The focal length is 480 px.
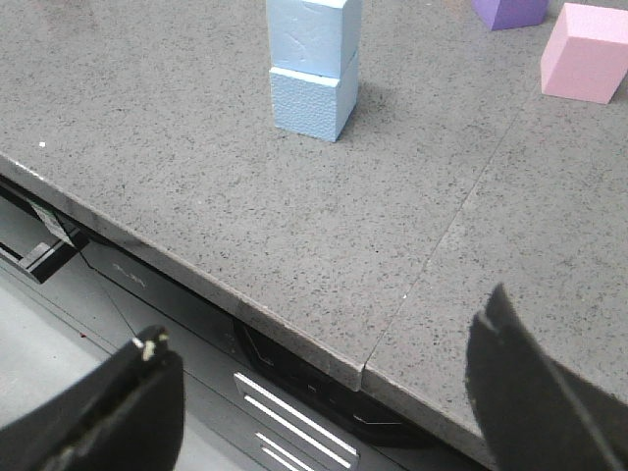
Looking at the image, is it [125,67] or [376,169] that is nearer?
[376,169]

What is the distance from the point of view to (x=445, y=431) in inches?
11.62

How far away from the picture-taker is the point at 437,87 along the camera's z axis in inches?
18.85

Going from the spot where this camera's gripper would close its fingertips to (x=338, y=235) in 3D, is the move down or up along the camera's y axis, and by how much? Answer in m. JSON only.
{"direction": "up", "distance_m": 0.024}

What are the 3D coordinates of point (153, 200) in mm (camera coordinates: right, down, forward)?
(-126, -19, 389)

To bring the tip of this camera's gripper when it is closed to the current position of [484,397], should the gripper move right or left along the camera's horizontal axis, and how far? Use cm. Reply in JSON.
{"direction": "right", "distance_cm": 3.4}

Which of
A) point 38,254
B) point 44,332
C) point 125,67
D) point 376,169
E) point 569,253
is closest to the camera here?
point 569,253

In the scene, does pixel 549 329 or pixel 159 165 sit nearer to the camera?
pixel 549 329

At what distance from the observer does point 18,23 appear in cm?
56.0

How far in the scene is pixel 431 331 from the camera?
1.038 ft

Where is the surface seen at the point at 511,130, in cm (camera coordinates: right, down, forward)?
(18.1, -8.5, 43.8)

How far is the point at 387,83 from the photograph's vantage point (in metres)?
0.48

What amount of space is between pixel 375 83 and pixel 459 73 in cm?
8.8

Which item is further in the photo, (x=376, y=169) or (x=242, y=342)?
(x=242, y=342)

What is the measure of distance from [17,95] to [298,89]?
287mm

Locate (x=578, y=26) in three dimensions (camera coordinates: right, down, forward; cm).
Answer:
(23.5, -17.4, 42.9)

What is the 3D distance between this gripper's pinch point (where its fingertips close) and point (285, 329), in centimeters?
21.4

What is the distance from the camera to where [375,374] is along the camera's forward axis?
0.987 feet

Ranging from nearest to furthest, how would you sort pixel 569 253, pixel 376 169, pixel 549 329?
pixel 549 329 < pixel 569 253 < pixel 376 169

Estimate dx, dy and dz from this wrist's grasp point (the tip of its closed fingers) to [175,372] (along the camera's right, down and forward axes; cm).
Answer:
(-3.4, 0.2, -0.6)

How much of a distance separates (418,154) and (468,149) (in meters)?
0.04

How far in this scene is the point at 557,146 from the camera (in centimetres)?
42.4

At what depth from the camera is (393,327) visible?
0.32 metres

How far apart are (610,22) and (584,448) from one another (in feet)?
1.58

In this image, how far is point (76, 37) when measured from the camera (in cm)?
53.8

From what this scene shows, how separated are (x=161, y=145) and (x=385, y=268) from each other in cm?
22.7

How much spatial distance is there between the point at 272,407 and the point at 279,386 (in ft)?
0.27
